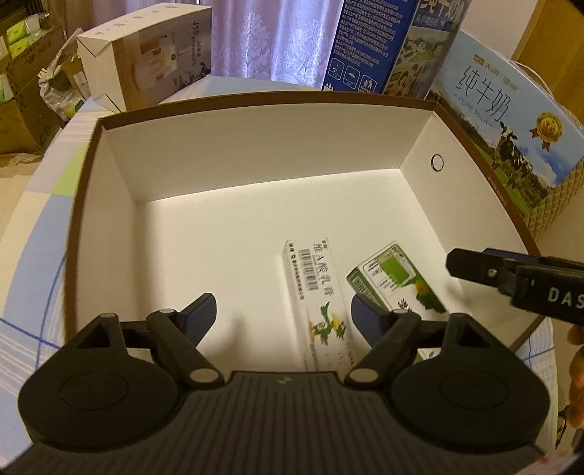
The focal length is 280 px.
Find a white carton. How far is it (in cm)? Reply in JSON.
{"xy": [321, 317], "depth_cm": 20.0}
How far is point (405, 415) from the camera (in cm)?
4.6
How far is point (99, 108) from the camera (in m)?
0.311
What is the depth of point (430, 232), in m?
0.280
